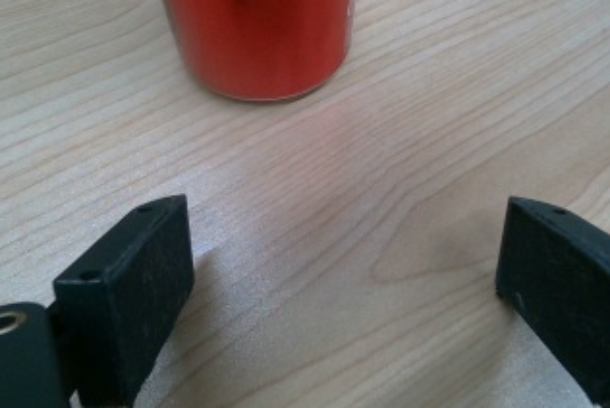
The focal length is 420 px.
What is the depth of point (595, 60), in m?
0.141
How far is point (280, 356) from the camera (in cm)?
9.5
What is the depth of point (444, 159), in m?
0.122
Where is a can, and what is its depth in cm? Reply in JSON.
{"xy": [259, 28], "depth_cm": 10.8}
